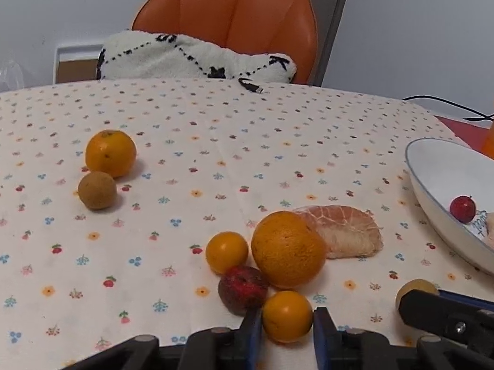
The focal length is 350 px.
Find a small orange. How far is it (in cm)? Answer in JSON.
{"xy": [288, 317], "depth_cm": 14.9}
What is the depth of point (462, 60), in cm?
91.2
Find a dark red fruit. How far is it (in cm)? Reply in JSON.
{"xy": [243, 286], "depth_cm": 16.1}
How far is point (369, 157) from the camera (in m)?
0.34
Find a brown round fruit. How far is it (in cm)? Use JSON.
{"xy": [97, 190], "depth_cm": 18.9}
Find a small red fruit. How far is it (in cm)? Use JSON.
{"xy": [463, 208], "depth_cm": 27.0}
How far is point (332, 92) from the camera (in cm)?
48.1
